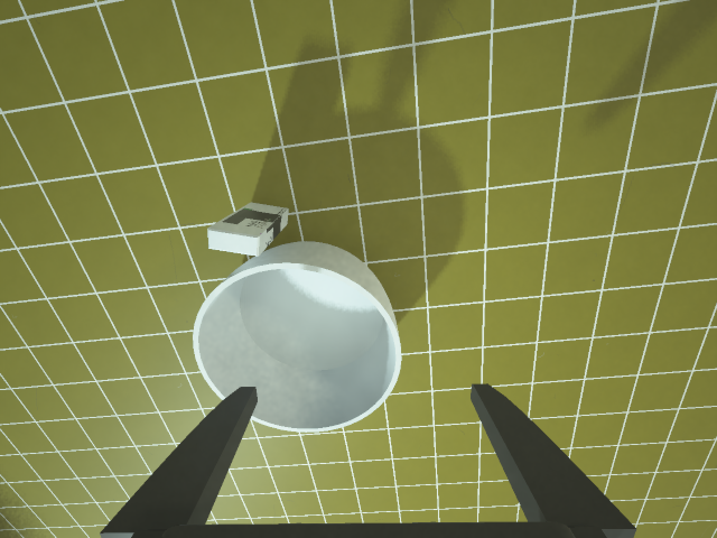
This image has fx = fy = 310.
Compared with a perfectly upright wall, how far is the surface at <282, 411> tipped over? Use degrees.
1°

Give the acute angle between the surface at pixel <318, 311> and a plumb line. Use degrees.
90°

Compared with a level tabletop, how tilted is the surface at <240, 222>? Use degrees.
90°

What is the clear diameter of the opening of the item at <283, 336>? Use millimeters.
116 millimeters

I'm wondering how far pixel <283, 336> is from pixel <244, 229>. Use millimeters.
112 millimeters

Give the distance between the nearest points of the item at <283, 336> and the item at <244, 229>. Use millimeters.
7 millimeters

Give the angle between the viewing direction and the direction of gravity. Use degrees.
24°

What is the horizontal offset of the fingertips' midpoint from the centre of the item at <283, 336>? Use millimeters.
40 millimeters

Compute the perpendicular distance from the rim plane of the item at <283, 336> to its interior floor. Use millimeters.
50 millimeters

